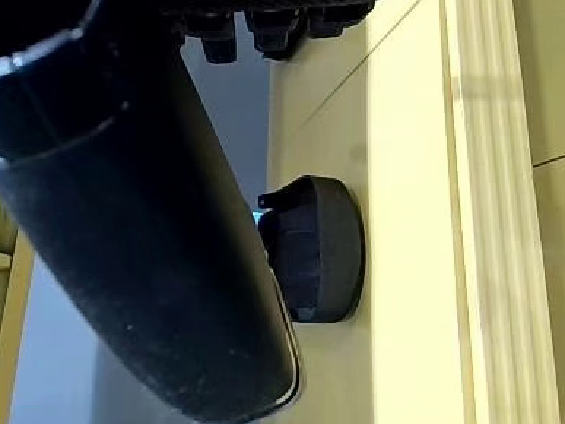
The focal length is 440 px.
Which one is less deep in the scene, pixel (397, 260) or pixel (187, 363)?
pixel (187, 363)
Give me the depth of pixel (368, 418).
about 34.6 centimeters
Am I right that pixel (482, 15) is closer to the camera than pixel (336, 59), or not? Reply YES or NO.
YES
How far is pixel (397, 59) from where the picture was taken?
about 36.2 centimeters
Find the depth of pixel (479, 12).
about 31.2 centimeters
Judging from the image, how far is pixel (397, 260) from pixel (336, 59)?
about 24.7 centimeters
